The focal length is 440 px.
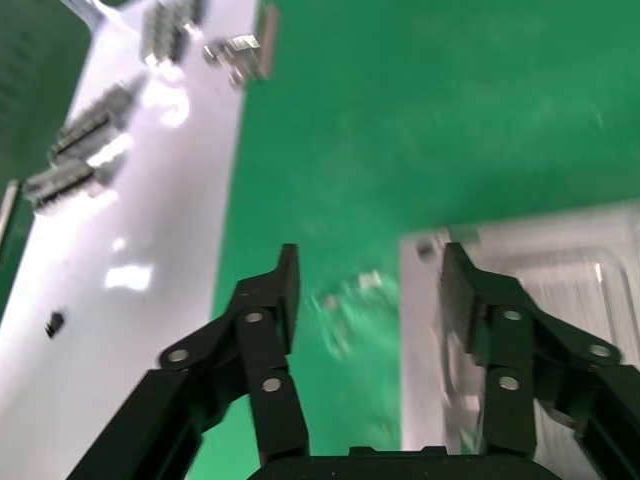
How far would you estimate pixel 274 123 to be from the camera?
12.68 inches

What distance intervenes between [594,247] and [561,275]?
19mm

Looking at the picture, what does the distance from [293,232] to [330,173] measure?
4.5 centimetres

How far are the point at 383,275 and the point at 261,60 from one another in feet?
0.72

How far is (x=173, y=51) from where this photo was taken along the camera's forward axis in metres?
0.61

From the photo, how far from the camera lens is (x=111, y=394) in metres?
0.44

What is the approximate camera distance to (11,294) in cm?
61.2

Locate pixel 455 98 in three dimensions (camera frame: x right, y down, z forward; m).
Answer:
(0.081, -0.085, 0.257)

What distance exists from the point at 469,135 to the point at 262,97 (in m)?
0.17

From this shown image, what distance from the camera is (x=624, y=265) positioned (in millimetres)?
183

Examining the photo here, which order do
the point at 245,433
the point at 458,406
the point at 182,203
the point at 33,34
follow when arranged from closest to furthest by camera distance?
the point at 458,406 < the point at 245,433 < the point at 182,203 < the point at 33,34

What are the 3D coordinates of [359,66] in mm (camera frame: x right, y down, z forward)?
(28, -121, 302)

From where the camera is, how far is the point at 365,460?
7.2 cm

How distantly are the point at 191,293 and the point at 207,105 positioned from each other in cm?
24.0

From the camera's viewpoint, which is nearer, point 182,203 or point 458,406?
point 458,406

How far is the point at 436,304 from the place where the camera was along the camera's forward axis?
0.21m

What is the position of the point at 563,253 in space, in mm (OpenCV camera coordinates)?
(114, 6, 197)

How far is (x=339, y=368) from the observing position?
23.0cm

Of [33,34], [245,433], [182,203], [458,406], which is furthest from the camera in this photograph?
[33,34]

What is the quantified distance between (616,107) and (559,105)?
0.087 feet

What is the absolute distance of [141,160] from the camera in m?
0.57

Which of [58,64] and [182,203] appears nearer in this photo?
[182,203]

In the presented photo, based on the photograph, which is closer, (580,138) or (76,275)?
(580,138)
